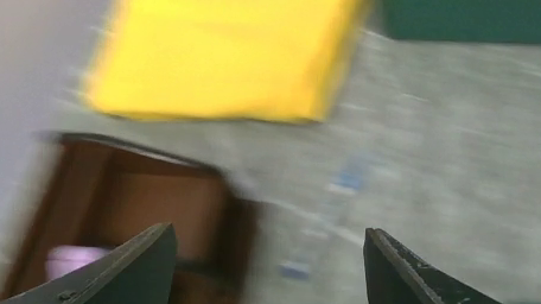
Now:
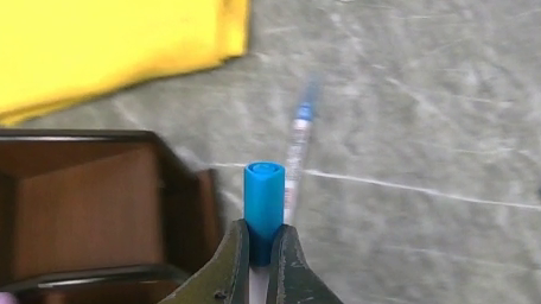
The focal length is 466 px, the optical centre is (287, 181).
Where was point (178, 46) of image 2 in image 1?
[271, 101]
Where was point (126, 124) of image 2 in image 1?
[218, 145]
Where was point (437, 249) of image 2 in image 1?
out of view
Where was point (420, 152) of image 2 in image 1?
[423, 240]
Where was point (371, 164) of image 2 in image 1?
hidden
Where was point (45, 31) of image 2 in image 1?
[185, 60]
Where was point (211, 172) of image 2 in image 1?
[262, 203]
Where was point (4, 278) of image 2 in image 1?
[102, 234]
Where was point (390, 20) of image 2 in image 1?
[443, 125]
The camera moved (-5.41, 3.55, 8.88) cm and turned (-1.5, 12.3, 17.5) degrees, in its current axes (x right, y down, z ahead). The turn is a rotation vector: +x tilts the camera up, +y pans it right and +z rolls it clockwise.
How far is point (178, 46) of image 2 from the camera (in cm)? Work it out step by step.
Match in image 1: (271, 101)
Lens distortion: small
Corrected for the turn = (271, 101) rotated by (1.5, -12.3, -17.5) degrees = (143, 110)
Parallax in y = 110 - 46 = 64 px
Pixels from centre = 110 - 181 = -71 px
Depth = (focal length * move down - pixels from centre * move ahead) / parallax = (466 * 3.55 - (-71) * 8.88) / 64 = (1654.3 - (-630.48)) / 64 = 2284.78 / 64 = 35.7 cm
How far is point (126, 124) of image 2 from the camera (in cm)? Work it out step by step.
Match in image 1: (218, 145)
Lens distortion: small
Corrected for the turn = (218, 145) rotated by (1.5, -12.3, -17.5) degrees = (102, 170)
Parallax in y = 170 - 124 = 46 px
Pixels from centre = 170 - 181 = -11 px
Depth = (focal length * move down - pixels from centre * move ahead) / parallax = (466 * 3.55 - (-11) * 8.88) / 46 = (1654.3 - (-97.68)) / 46 = 1751.98 / 46 = 38.1 cm
